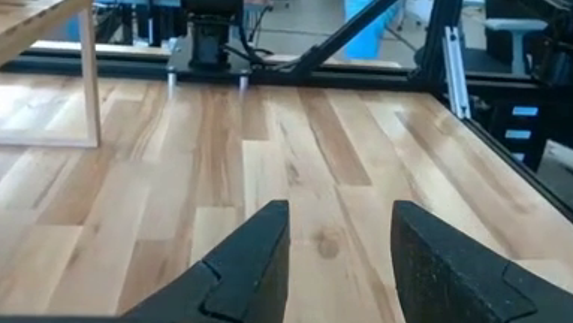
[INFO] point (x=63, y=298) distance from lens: 33.1 centimeters
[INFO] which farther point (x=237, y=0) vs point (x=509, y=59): point (x=509, y=59)
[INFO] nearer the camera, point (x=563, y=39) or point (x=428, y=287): point (x=428, y=287)
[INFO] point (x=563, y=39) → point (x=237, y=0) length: 54.0 centimeters
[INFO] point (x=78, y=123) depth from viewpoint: 56.9 centimeters
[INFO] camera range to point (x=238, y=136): 58.3 centimeters
